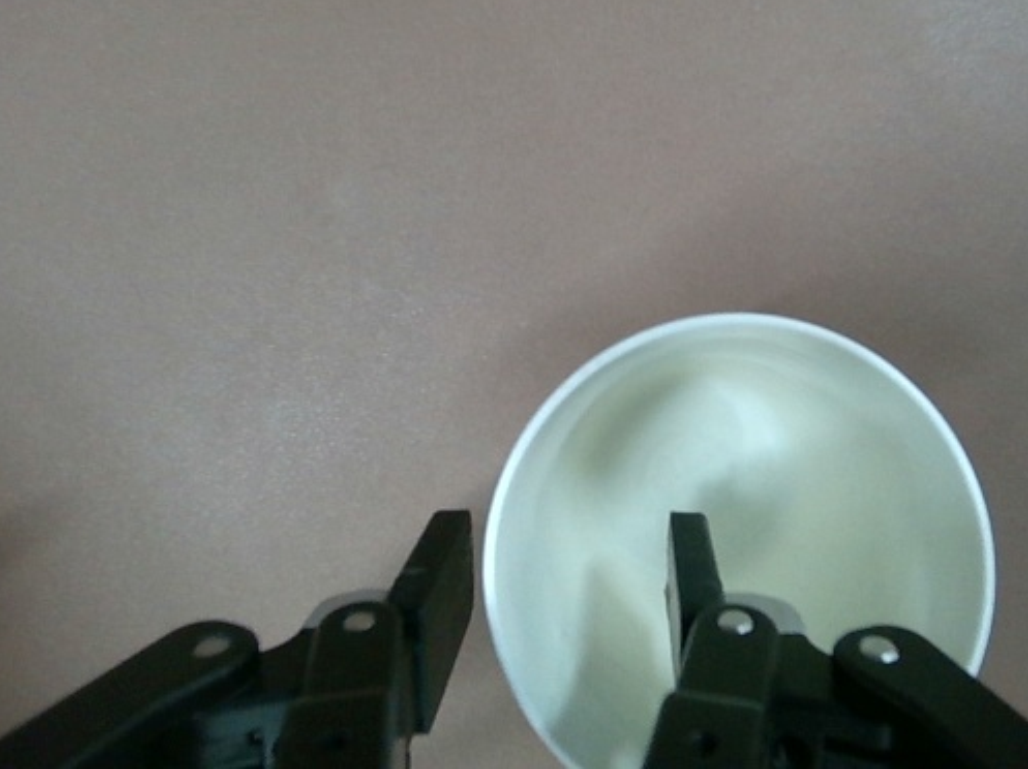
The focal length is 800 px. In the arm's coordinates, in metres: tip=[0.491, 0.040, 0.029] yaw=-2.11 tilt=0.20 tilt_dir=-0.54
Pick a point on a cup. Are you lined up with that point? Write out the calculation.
Cup: pixel (797, 482)
Where the gripper would land: (566, 584)
Error right in the image ≈ 0.053 m
Error up in the image ≈ 0.017 m
Image right, in the arm's axes = (cos(yaw), sin(yaw)) = (cos(-2.11), sin(-2.11)) = (-0.513, -0.858)
Image up, in the arm's axes = (-sin(yaw), cos(yaw)) = (0.858, -0.513)
Move = error right × image right + error up × image up = 0.053 × (-0.513, -0.858) + 0.017 × (0.858, -0.513) = (-0.013, -0.054) m
Target = tip + move = (0.491, 0.040) + (-0.013, -0.054) = (0.478, -0.014) m
Length of the move = √((-0.013)² + (-0.054)²) = 0.056 m
Lined up (within 0.02 m)? 0.056 ≥ 0.02, so no
